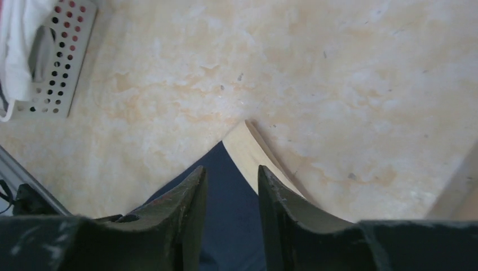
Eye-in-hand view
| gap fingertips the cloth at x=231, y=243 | 151 millimeters |
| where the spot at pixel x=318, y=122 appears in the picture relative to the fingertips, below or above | above |
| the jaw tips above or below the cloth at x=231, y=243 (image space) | above |
